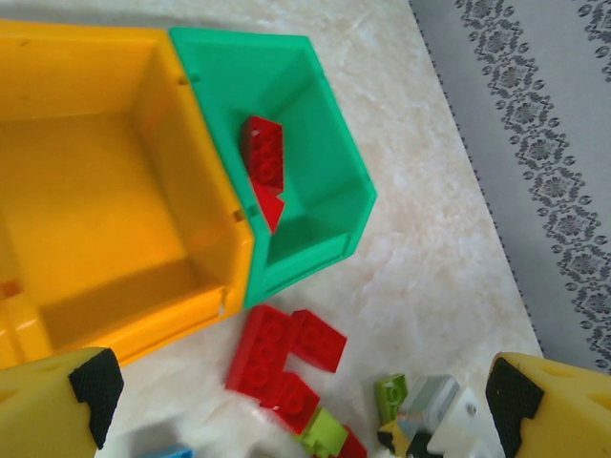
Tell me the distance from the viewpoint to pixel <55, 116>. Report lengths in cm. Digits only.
24.6

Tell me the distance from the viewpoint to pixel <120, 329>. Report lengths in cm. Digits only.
20.1

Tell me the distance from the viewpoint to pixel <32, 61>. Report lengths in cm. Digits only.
19.5

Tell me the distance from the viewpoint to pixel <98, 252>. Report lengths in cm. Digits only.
24.2

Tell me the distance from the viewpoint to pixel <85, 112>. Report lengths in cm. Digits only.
25.7

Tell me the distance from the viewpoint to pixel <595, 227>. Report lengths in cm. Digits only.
52.0

